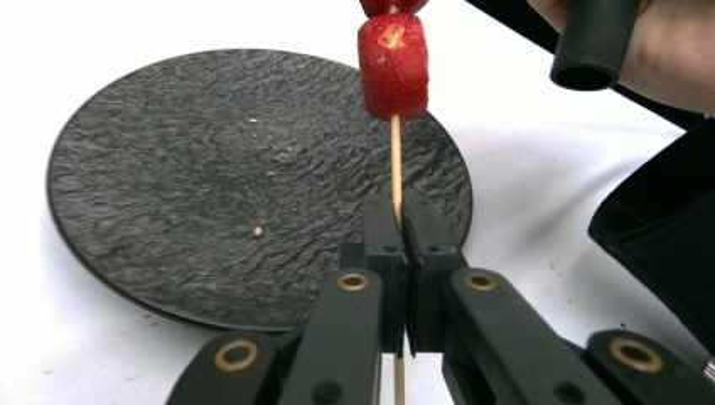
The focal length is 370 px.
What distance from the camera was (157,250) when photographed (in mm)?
146

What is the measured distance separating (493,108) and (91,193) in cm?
29.7

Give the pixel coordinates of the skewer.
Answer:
(397, 156)

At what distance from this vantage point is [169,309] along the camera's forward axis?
126mm

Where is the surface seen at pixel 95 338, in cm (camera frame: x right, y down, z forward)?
(-9.8, 5.1, 13.6)

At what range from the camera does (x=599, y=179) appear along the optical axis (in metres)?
0.28

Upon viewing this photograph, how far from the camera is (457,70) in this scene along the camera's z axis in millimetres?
361

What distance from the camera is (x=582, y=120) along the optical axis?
340mm

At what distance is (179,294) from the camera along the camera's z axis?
13.3cm

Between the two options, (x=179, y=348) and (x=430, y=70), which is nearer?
(x=179, y=348)

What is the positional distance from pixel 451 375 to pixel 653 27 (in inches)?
5.75

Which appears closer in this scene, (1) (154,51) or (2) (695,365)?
(2) (695,365)

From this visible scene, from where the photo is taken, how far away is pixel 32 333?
13.3 cm

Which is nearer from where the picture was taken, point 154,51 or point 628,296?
point 628,296

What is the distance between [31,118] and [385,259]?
0.23 meters

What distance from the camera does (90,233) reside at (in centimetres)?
14.0

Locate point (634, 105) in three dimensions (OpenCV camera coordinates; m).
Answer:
(0.296, -0.104, 0.388)

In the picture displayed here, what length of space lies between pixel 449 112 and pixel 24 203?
276 millimetres
